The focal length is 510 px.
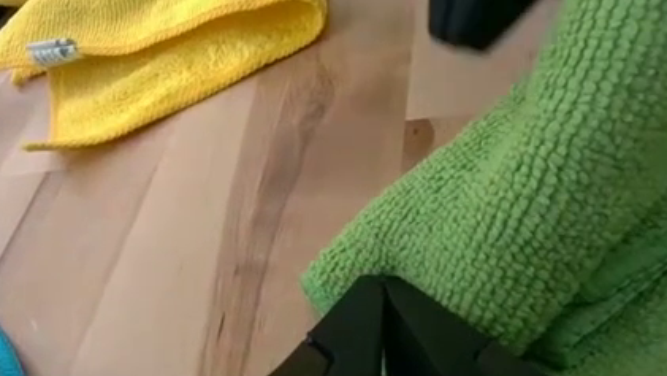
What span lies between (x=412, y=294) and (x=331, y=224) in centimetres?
5.0

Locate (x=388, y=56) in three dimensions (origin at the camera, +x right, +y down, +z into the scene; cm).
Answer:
(1.9, -4.4, 17.4)

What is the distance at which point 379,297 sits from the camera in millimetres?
92

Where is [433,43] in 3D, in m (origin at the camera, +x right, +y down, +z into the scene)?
(0.033, -0.047, 0.170)

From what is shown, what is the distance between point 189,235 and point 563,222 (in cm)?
10.9

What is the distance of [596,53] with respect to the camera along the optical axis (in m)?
0.079

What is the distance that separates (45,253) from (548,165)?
0.163 meters

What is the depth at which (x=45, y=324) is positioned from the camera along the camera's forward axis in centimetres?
15.3

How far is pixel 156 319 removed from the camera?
0.140 meters

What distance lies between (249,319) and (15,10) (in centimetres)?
29.5

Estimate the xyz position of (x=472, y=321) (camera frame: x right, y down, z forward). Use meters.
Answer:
(0.024, 0.023, 0.089)

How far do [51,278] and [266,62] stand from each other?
4.15 inches

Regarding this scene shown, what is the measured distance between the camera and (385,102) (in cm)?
16.1

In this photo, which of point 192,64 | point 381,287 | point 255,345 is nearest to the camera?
point 381,287

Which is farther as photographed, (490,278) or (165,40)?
(165,40)

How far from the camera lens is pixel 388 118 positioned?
15.7 cm

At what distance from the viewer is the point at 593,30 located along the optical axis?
7.9 centimetres

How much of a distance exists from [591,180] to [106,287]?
13.5 centimetres

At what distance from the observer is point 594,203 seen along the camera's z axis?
0.082 metres

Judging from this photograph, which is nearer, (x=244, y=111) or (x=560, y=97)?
(x=560, y=97)

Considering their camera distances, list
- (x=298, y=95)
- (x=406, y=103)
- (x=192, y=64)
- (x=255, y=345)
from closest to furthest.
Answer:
(x=255, y=345)
(x=406, y=103)
(x=298, y=95)
(x=192, y=64)

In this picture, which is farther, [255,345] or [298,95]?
[298,95]

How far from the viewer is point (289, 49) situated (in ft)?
0.633
